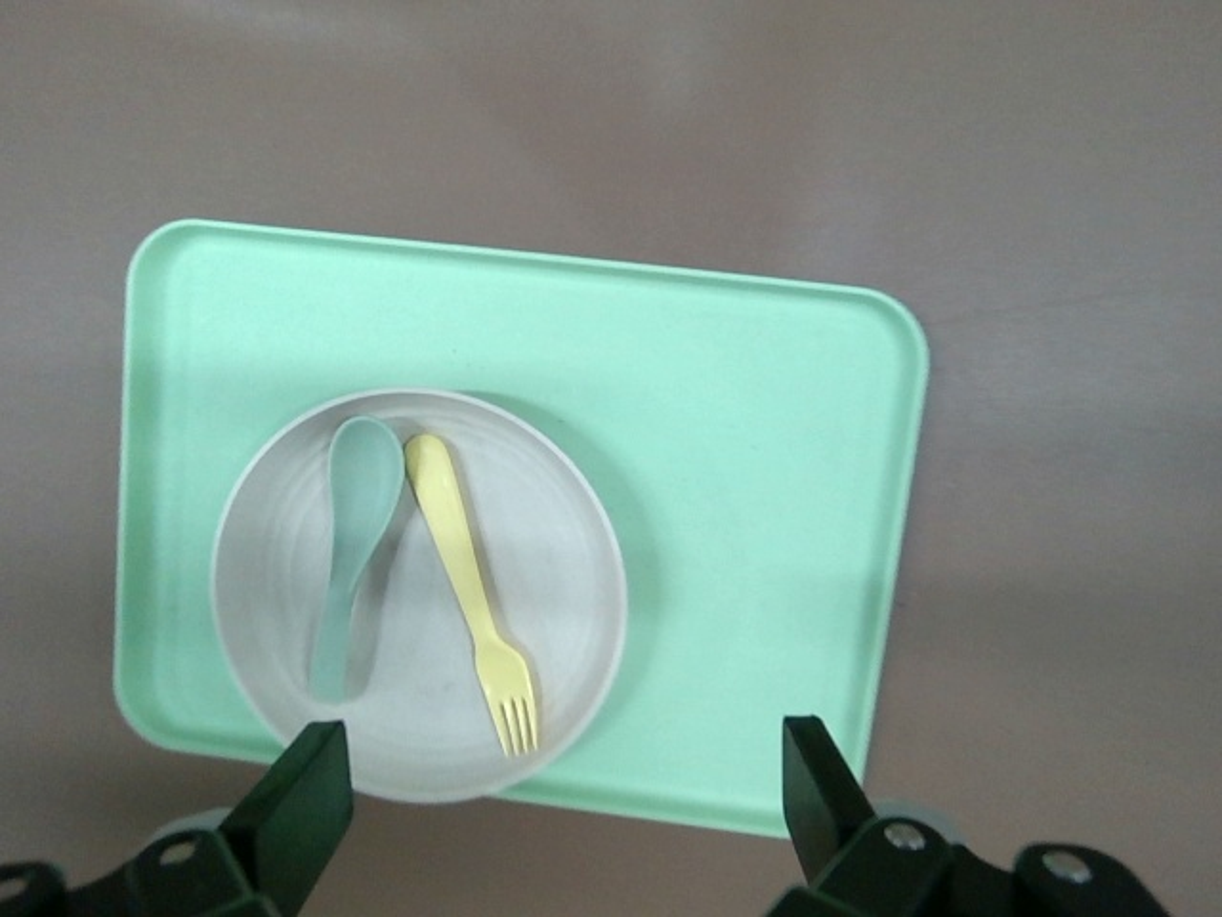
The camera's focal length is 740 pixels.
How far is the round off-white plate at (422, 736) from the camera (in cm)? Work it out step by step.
Real size ~ 19.5 cm
Edge pixels: (243, 476), (596, 708)
Apparent size = sqrt((596 - 243)**2 + (708 - 476)**2) = 422 px
Depth = focal length * real size / apparent size = 740 * 19.5 / 422 = 34.2 cm
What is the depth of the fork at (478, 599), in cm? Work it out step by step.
Real size ~ 16.0 cm
Edge pixels: (421, 434), (530, 750)
Apparent size = sqrt((530 - 421)**2 + (750 - 434)**2) = 334 px
Depth = focal length * real size / apparent size = 740 * 16.0 / 334 = 35.4 cm
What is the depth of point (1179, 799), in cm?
35.2
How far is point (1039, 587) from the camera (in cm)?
34.5
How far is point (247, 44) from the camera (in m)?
0.343
